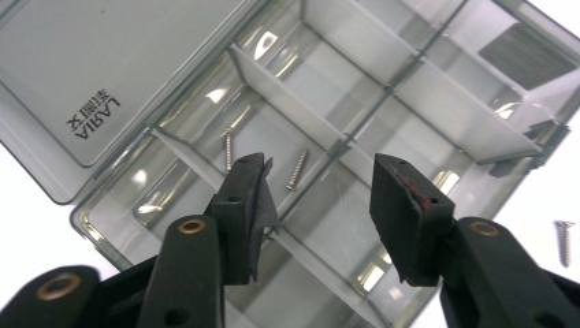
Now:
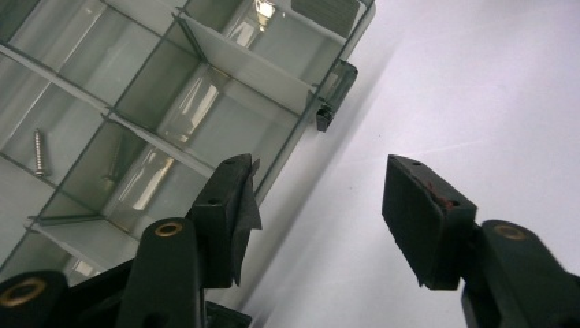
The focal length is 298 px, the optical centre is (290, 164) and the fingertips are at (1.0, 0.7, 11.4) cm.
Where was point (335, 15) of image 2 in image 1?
[533, 70]
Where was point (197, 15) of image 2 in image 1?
[432, 59]
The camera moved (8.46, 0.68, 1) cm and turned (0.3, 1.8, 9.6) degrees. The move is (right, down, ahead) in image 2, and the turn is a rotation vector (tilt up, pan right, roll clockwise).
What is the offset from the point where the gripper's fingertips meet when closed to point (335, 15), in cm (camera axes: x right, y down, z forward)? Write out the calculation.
Match in image 1: (533, 70)
Lens distortion: small
Without the rotation = (533, 70) rotated by (-0.3, -1.8, -9.6) degrees = (499, 36)
Disparity in x = 499 − 335 = 164 px
Pixels from centre = 499 − 290 = 209 px
Depth = (focal length × move right − pixels from centre × move ahead) / disparity = (298 × 8.46 − 209 × 1) / 164 = (2521.08 − 209) / 164 = 2312.08 / 164 = 14.1 cm
Right of the camera = (x − centre x) × depth / focal length = (335 − 290) × 14.1 / 298 = 2.1 cm
Down from the camera = (y − centre y) × depth / focal length = (15 − 164) × 14.1 / 298 = -7.1 cm
From the fingertips = (right, down, depth) − fingertips = (2.1, -7.1, 14.1) − (1.0, 0.7, 11.4) = (1.1, -7.8, 2.7) cm
Between the fingers? no
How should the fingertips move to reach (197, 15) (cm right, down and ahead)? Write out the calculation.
Match in image 1: (432, 59)
Lens distortion: small
Without the rotation = (432, 59) rotated by (-0.3, -1.8, -9.6) degrees = (402, 41)
Disparity in x = 402 − 197 = 205 px
Pixels from centre = 402 − 290 = 112 px
Depth = (focal length × move right − pixels from centre × move ahead) / disparity = (298 × 8.46 − 112 × 1) / 205 = (2521.08 − 112) / 205 = 2409.08 / 205 = 11.8 cm
Right of the camera = (x − centre x) × depth / focal length = (197 − 290) × 11.8 / 298 = -3.7 cm
Down from the camera = (y − centre y) × depth / focal length = (15 − 164) × 11.8 / 298 = -5.9 cm
From the fingertips = (right, down, depth) − fingertips = (-3.7, -5.9, 11.8) − (1.0, 0.7, 11.4) = (-4.7, -6.6, 0.4) cm
Between the fingers? no
